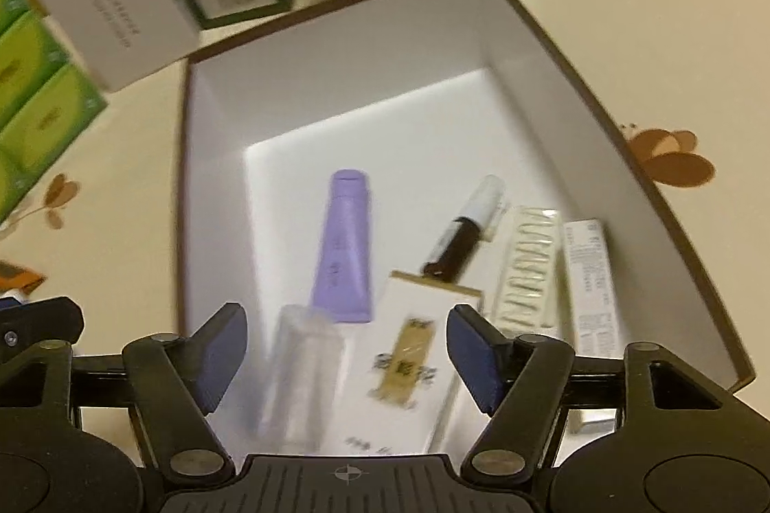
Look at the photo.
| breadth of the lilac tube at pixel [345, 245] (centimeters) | 3.6 |
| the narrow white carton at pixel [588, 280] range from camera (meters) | 0.274 |
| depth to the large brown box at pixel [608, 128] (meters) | 0.246 |
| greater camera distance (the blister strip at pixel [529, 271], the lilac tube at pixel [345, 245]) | lilac tube |
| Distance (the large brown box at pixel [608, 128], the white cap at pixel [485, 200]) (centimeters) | 12.2 |
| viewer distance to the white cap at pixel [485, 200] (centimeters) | 35.4 |
